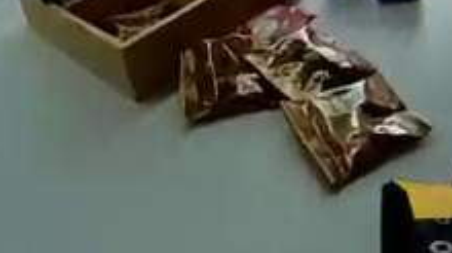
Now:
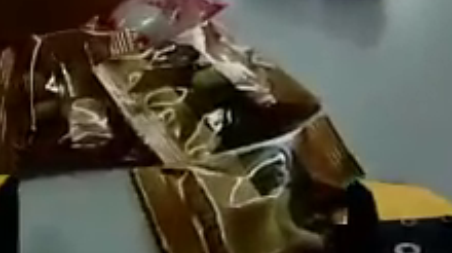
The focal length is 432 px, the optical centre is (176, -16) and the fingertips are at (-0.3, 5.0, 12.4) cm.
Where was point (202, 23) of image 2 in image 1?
[304, 26]
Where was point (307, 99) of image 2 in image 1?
[369, 66]
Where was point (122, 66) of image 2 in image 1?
[262, 54]
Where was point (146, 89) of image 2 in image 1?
[278, 64]
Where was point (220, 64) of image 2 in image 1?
[318, 49]
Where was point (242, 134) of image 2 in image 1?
[335, 82]
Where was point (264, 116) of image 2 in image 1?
[346, 73]
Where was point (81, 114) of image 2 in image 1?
[242, 81]
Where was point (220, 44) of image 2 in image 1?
[317, 38]
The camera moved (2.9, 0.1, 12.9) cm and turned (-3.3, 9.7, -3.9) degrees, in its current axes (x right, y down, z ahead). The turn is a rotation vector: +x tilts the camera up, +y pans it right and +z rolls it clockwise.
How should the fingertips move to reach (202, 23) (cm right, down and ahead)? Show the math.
Same point in image 1: (304, 26)
Lens distortion: too large to triangulate
Estimated depth ≈ 19.9 cm
Right of the camera = (x − centre x) × depth ÷ focal length = (202 − 176) × 19.9 ÷ 432 = 1.2 cm
Down from the camera = (y − centre y) × depth ÷ focal length = (23 − (-16)) × 19.9 ÷ 432 = 1.8 cm
Offset = (right, down, depth) − fingertips = (1.2, 1.8, 19.9) − (-0.3, 5.0, 12.4) = (1.5, -3.2, 7.5) cm
Would the fingertips close on that exact spot? no
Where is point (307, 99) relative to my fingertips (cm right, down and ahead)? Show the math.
Same point in image 1: (369, 66)
Lens distortion: too large to triangulate
Estimated depth ≈ 16.6 cm
Right of the camera ≈ 5.3 cm
Down from the camera ≈ 4.7 cm
Offset = (right, down, depth) − fingertips = (5.3, 4.7, 16.6) − (-0.3, 5.0, 12.4) = (5.6, -0.3, 4.2) cm
Would the fingertips close on that exact spot? no
